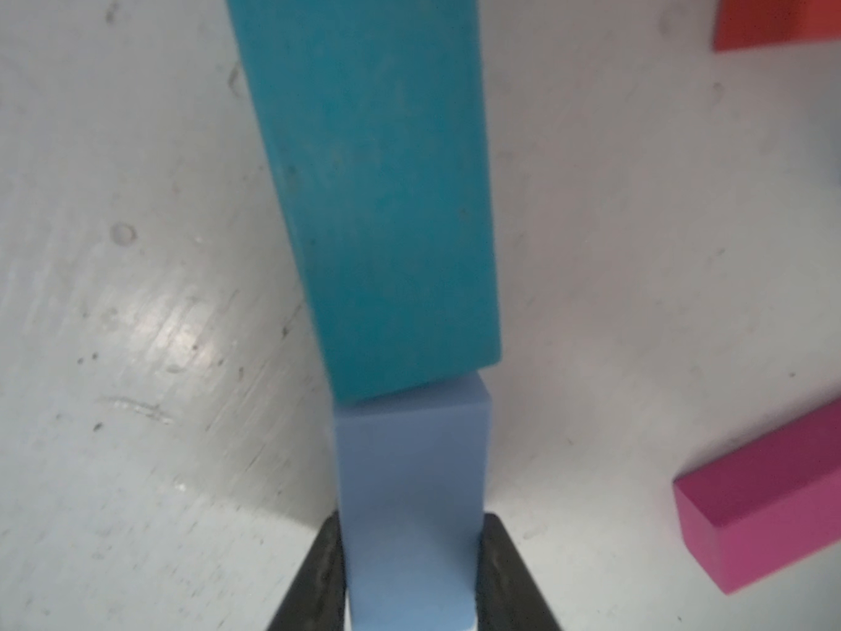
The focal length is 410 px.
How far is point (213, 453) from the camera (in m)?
0.08
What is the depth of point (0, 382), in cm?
7.1
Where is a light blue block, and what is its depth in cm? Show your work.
Location: (410, 438)
Opposite edges: (339, 509), (483, 502)
Size in the image = sqrt((483 - 339)**2 + (509 - 502)**2) = 144 px
Physical size ~ 2.7 cm
Distance from the camera = focal length * physical size / size in the image = 410 * 2.7 / 144 = 7.7 cm
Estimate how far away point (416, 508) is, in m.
0.08
